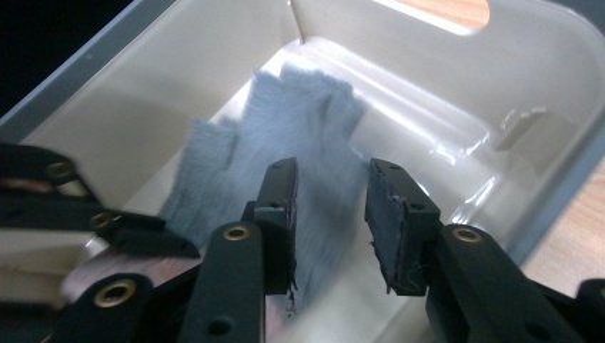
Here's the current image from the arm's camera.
depth to the bin at column 457, row 86: 17.1 centimeters.
more remote of the surface at column 575, row 16 and the surface at column 360, row 277: The surface at column 360, row 277.
z offset the surface at column 36, row 269 from the surface at column 587, row 240: 3.7 centimeters.
the surface at column 480, row 169 range from camera: 17.0 centimeters.
Distance (the bin at column 457, row 86, the surface at column 480, row 169): 4.8 centimeters.
